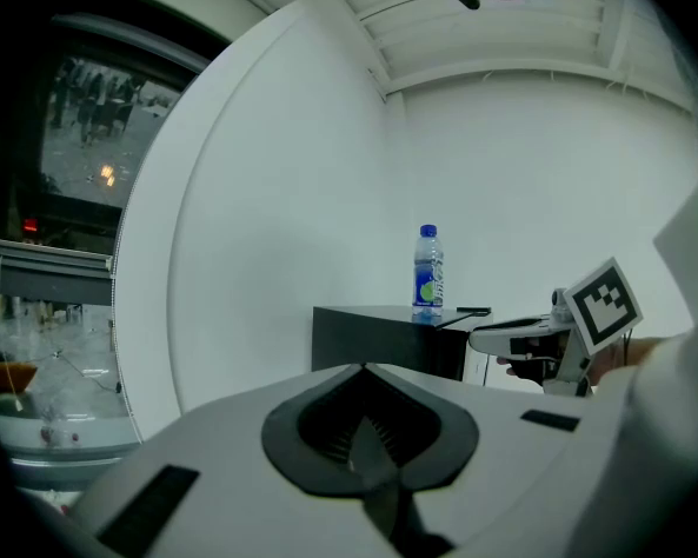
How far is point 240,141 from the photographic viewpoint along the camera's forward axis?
0.319 meters

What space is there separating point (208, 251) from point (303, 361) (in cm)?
37.5

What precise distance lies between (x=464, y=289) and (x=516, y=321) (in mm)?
687

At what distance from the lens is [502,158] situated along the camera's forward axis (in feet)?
2.195

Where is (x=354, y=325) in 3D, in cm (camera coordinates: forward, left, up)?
(36.2, -1.2, -9.7)

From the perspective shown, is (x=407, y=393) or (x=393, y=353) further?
(x=393, y=353)

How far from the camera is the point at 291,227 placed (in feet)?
1.503

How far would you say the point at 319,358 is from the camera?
1.486ft

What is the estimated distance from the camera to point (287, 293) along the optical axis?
45.2cm

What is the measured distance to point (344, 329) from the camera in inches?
15.20

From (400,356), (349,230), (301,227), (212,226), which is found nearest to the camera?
(400,356)

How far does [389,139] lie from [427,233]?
1076 millimetres

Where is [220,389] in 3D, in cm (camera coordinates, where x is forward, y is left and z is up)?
(30.0, 27.3, -23.4)

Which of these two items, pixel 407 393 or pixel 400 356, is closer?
pixel 407 393

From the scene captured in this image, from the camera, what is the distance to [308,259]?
0.511 metres

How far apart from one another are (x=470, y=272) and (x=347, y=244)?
62.8cm

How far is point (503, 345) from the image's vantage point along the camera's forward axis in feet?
0.489

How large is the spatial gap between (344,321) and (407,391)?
1.054 ft

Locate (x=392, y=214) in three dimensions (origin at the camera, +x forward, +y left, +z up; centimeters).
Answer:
(96.8, -25.0, 37.2)

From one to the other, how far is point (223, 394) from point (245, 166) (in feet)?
1.675

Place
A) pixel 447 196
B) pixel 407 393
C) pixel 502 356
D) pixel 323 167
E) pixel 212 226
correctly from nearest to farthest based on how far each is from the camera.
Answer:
1. pixel 407 393
2. pixel 502 356
3. pixel 212 226
4. pixel 323 167
5. pixel 447 196

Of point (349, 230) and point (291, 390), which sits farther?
point (349, 230)

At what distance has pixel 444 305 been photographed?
0.838 meters
